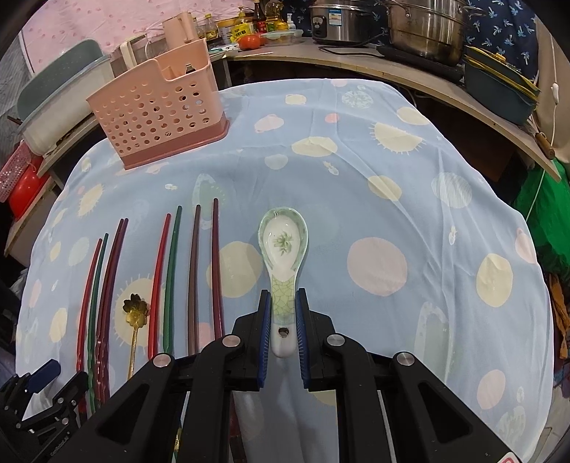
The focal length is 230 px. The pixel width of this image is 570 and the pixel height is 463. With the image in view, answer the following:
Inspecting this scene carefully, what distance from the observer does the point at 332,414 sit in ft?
0.329

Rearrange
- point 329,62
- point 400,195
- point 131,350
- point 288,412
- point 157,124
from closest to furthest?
point 288,412 → point 131,350 → point 400,195 → point 157,124 → point 329,62

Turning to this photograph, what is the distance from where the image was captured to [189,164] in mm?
254

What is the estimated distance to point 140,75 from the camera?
0.608 feet

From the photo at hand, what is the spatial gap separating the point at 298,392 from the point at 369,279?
90 millimetres

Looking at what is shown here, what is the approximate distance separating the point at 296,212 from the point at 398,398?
152mm

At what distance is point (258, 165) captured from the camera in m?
0.232

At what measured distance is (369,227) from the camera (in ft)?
0.574

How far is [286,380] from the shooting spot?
0.117 meters

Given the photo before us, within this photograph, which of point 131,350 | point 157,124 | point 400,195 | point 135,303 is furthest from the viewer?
point 157,124

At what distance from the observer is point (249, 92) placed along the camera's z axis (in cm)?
35.3

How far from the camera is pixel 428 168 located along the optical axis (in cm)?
20.6

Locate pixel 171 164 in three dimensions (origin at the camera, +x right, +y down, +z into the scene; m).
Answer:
(-0.146, -0.088, 0.260)

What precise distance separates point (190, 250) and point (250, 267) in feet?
0.195

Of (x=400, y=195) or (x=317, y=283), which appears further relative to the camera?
(x=400, y=195)

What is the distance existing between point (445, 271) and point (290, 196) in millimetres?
148

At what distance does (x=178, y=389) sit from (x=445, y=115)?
0.703 metres

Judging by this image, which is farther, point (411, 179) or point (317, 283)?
point (411, 179)

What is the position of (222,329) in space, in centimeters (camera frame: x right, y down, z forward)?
(-4.3, 6.7, 14.2)

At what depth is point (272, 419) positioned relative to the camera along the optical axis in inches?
3.99

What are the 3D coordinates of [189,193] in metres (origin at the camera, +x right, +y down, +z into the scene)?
(-0.103, -0.042, 0.229)

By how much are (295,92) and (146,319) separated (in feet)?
1.267

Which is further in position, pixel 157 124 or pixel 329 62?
pixel 329 62
